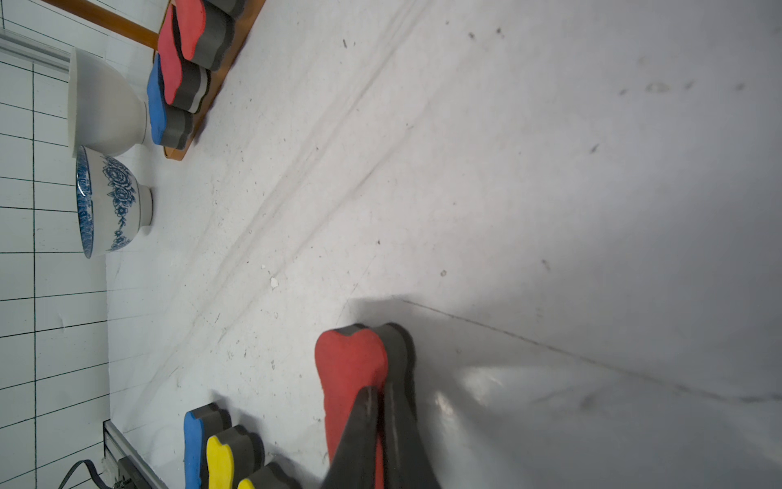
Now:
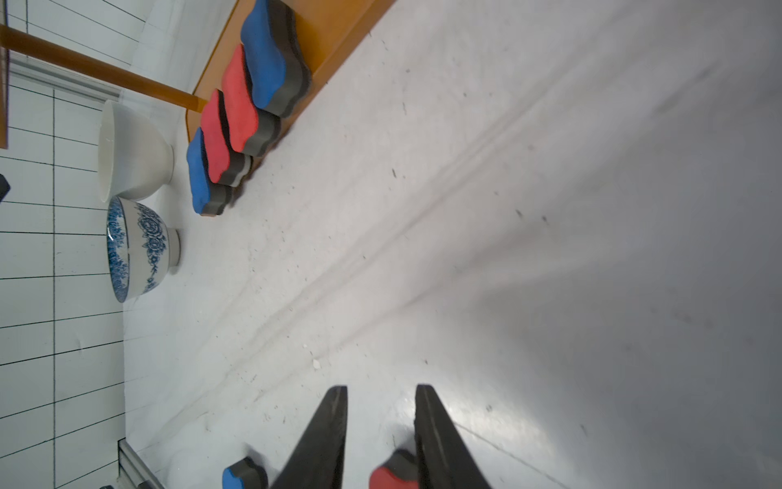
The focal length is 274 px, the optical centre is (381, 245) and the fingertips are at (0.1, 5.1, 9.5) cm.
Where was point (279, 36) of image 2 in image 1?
out of view
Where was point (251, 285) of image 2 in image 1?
[214, 220]
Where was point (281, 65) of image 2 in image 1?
out of view
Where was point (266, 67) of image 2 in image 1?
out of view
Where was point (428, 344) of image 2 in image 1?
[380, 222]
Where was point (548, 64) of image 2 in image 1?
out of view
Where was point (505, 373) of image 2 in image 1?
[460, 228]
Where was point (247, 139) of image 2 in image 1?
[196, 41]
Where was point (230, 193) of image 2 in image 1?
[191, 122]
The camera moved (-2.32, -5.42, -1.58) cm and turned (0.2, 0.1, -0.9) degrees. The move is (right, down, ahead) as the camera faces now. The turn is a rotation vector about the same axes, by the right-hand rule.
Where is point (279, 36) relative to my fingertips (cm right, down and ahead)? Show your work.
Same point in image 1: out of view, so can't triangulate
Estimated depth: about 17.8 cm
Right of the camera: about -6.6 cm
Down from the camera: about -12.7 cm
Offset = (right, down, depth) - fingertips = (-6.6, -12.7, 17.8) - (0.1, 5.1, 9.5) = (-6.7, -17.8, 8.3) cm
Between the fingers? no
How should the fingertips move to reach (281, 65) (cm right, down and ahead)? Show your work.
Same point in image 1: out of view, so can't triangulate
Estimated depth: about 16.8 cm
Right of the camera: about -6.1 cm
Down from the camera: about -10.3 cm
Offset = (right, down, depth) - fingertips = (-6.1, -10.3, 16.8) - (0.1, 5.1, 9.5) = (-6.2, -15.4, 7.3) cm
Between the fingers? no
